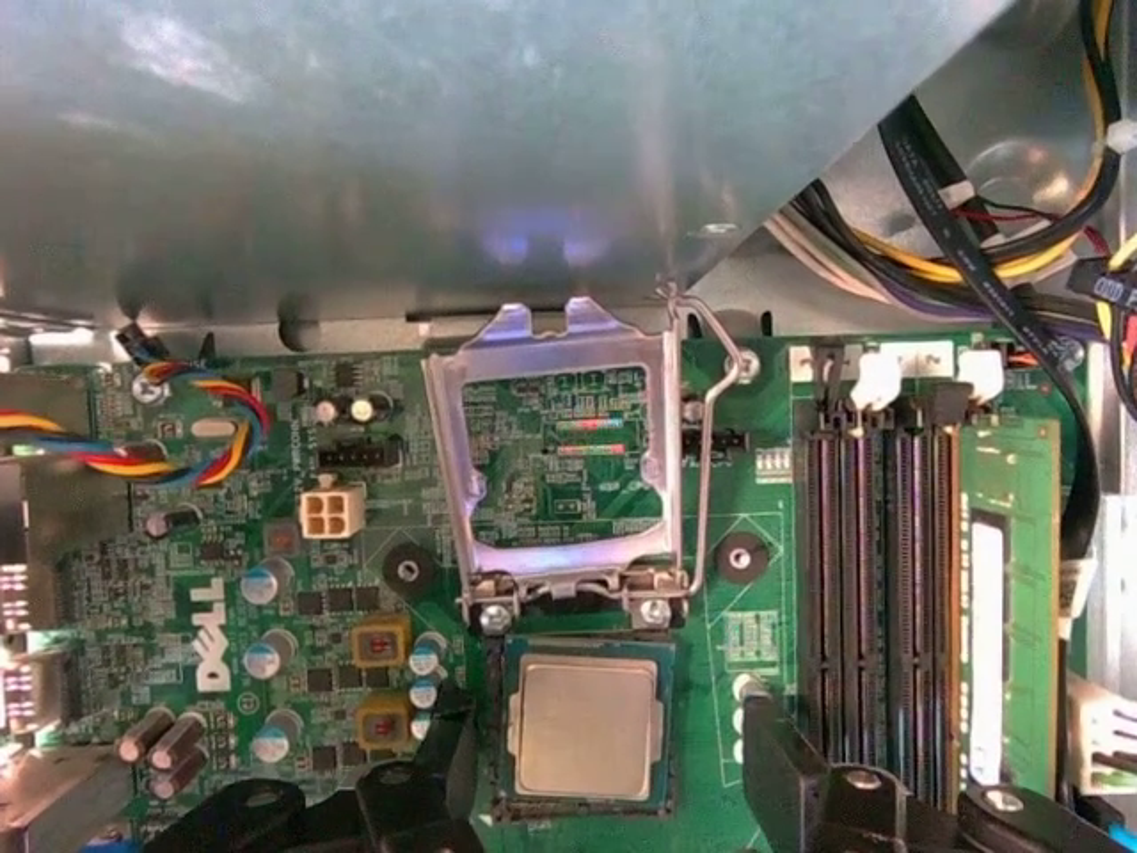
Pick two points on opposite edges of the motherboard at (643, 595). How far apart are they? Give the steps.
Physical span ≈ 20.8 cm
Endpoints: (38, 615), (1054, 583)
Span in pixels = √((1054 − 38)² + (615 − 583)²) = 1017 px
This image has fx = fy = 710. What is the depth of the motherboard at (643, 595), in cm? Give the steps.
Distance from the camera = focal length × physical span / span in pixels = 710 × 20.8 / 1017 = 14.5 cm
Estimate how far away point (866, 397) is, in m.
0.142
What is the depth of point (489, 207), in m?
0.075
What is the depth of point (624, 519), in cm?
16.1
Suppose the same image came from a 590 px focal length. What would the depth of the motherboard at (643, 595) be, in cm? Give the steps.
Distance from the camera = focal length × physical span / span in pixels = 590 × 20.8 / 1017 = 12.1 cm
